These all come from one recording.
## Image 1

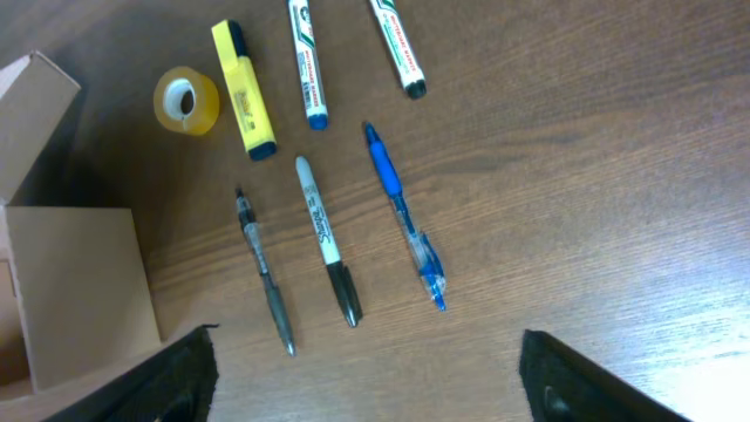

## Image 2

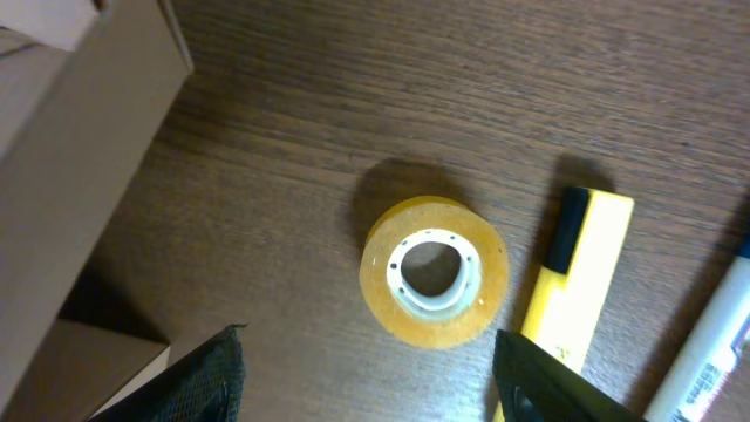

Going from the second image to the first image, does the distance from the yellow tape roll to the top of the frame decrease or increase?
Decrease.
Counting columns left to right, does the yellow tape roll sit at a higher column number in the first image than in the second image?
No.
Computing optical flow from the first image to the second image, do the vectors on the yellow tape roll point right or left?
Right.
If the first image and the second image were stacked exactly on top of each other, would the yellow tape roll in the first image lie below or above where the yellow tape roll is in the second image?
Above.
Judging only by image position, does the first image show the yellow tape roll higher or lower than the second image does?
Higher.
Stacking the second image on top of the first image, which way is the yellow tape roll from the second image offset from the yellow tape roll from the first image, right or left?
Right.
